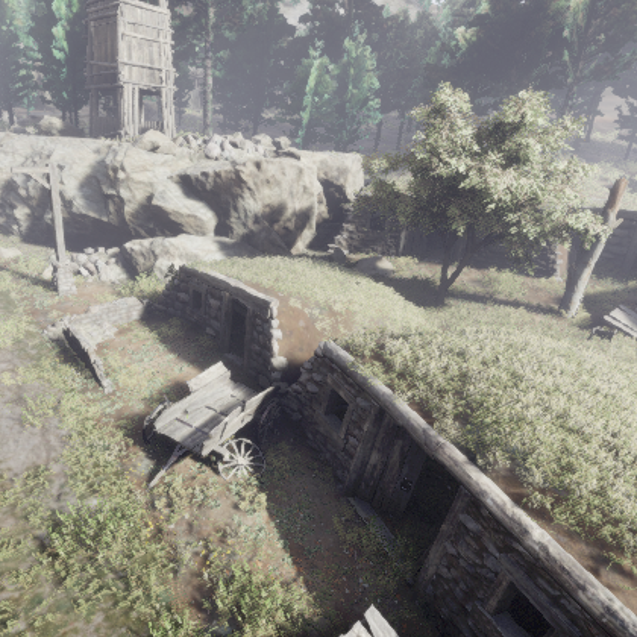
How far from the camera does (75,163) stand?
74.6ft

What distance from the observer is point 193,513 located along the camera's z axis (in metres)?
9.82

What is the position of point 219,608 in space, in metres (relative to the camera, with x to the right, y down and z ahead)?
(-1.70, 4.97, 7.86)

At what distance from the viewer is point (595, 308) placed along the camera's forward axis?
64.2 ft

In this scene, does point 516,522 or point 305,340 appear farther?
point 305,340

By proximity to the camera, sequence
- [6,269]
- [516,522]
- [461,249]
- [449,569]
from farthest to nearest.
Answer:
[461,249] → [6,269] → [449,569] → [516,522]

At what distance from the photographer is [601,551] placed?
708cm

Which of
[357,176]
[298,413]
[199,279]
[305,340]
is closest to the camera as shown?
[298,413]

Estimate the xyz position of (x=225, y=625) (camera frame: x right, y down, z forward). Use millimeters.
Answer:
(-1581, 5208, 7780)

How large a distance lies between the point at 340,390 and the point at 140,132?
2641cm

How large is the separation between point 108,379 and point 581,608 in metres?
11.5

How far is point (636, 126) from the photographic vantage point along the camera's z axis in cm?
5047

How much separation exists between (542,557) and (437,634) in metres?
2.86

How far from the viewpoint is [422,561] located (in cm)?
932

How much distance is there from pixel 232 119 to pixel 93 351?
110 ft

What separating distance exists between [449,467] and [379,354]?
11.3ft

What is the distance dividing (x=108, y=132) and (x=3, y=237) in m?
8.40

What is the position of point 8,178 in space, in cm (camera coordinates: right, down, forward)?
(-1620, -733, 2385)

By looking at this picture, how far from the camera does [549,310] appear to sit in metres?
19.5

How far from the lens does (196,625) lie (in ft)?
25.4

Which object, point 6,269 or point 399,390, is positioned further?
point 6,269

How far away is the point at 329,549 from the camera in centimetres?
975

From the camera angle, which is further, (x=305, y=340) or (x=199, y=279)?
(x=199, y=279)
